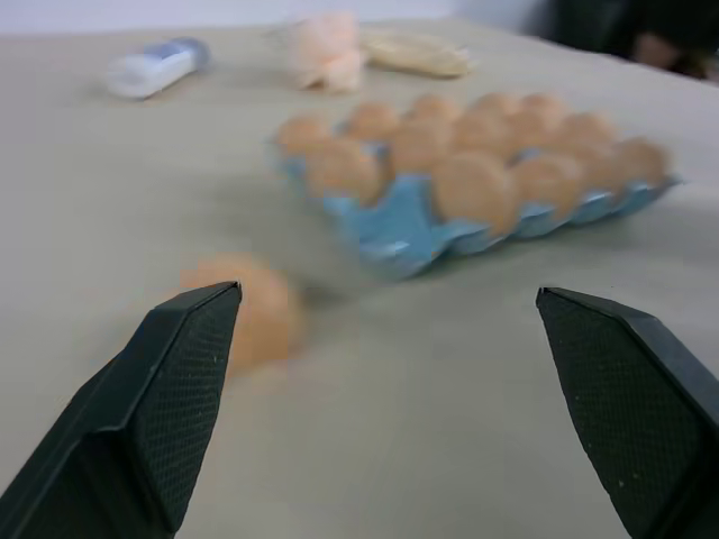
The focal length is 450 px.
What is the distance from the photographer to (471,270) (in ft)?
0.737

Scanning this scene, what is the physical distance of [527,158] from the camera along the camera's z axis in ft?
0.813

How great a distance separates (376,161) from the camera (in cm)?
22.9

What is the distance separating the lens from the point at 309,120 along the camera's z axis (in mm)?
251

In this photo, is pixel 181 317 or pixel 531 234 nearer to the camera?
pixel 181 317

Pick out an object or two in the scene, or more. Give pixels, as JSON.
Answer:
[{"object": "loose egg", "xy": [242, 311]}]

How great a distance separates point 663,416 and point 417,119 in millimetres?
230

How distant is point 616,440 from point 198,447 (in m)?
0.071

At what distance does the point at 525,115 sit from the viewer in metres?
0.297

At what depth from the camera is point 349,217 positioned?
0.692 feet

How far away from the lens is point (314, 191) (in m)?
0.226

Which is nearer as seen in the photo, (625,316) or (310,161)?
(625,316)

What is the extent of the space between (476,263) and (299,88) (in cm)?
31.2

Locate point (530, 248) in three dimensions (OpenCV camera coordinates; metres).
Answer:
(0.096, -0.012, 0.244)

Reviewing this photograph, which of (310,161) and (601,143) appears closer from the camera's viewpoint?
(310,161)

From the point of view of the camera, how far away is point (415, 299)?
201 mm

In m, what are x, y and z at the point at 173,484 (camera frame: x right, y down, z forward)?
(-0.028, 0.033, 0.067)
